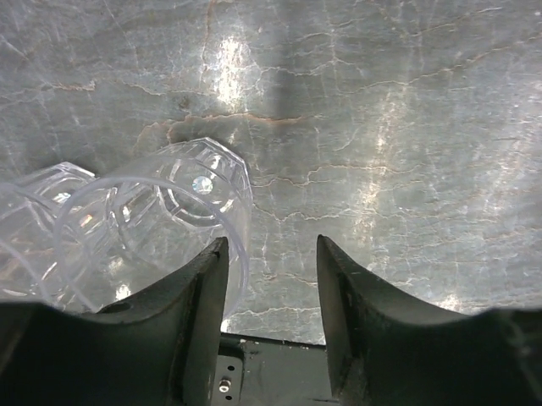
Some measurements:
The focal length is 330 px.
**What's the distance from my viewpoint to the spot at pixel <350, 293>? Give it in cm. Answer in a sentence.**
The camera sees the spot at pixel <350, 293> at a depth of 8.7 cm.

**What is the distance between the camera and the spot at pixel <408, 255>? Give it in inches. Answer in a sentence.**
From the lens, the spot at pixel <408, 255> is about 9.2 in away.

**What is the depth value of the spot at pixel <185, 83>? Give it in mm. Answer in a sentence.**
The spot at pixel <185, 83> has a depth from the camera of 192 mm.

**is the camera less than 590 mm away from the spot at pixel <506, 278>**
yes

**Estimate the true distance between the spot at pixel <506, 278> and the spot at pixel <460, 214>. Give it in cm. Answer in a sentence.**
The spot at pixel <460, 214> lies at a distance from the spot at pixel <506, 278> of about 6.9 cm.

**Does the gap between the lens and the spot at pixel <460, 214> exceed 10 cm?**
yes

